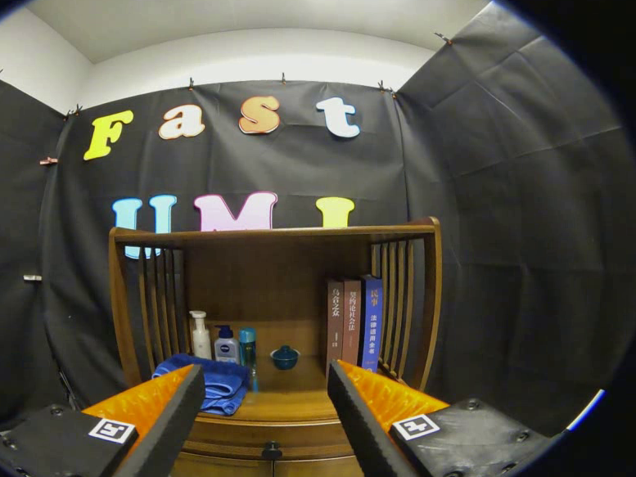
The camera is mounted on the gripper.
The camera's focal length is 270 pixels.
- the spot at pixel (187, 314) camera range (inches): 26
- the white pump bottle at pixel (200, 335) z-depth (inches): 22
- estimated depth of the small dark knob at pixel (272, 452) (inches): 13
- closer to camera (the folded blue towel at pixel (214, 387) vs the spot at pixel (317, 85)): folded blue towel at pixel (214, 387)
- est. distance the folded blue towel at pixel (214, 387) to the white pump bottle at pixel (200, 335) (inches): 7
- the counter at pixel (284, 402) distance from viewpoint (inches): 17
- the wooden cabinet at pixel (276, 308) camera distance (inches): 28
